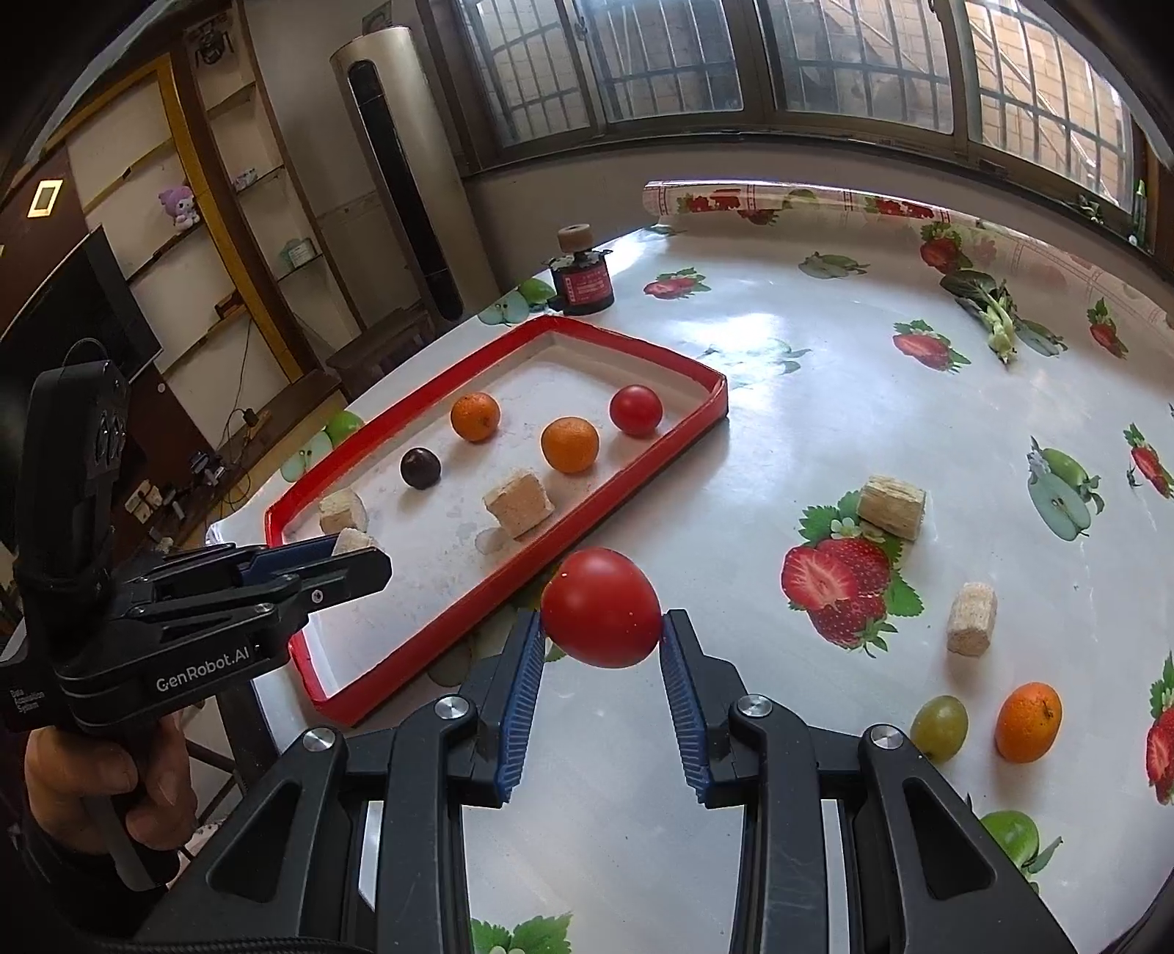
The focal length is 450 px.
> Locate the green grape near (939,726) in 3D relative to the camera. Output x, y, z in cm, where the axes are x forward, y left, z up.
(12.1, -13.1, -8.5)
